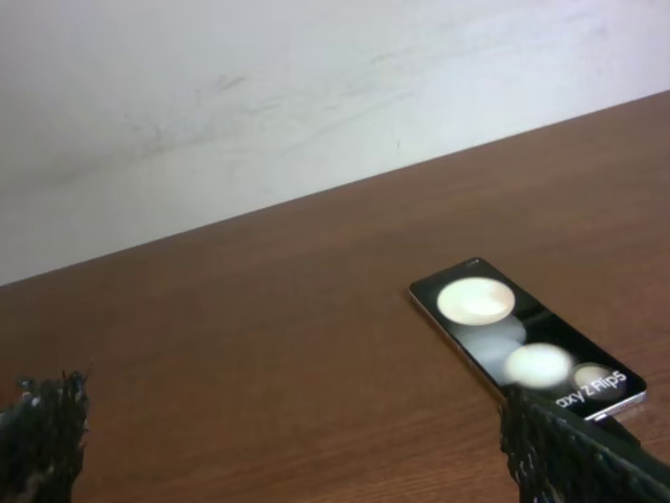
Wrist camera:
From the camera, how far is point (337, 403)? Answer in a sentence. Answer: The range from the camera to point (337, 403) is 31.2 cm.
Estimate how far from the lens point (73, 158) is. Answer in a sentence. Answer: Point (73, 158) is at a depth of 56.6 cm.
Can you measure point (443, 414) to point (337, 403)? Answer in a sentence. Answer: In the real scene, point (443, 414) and point (337, 403) are separated by 7.1 cm, point to point.
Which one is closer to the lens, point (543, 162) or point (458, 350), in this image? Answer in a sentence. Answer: From the camera's viewpoint, the closer of point (543, 162) and point (458, 350) is point (458, 350).
